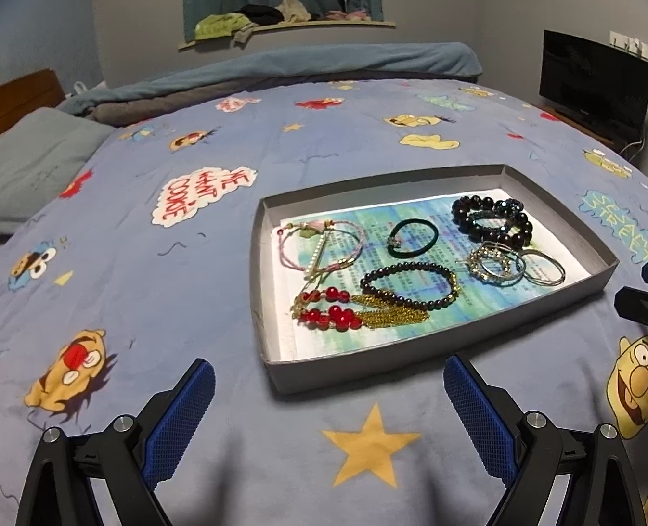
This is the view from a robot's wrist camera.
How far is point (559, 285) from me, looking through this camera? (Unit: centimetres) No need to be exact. 19 centimetres
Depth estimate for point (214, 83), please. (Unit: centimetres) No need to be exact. 92 centimetres
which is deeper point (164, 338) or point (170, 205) Point (170, 205)
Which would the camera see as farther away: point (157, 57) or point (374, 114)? Point (157, 57)
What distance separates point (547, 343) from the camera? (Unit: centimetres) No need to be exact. 16 centimetres
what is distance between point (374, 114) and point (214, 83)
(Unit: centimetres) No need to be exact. 71 centimetres
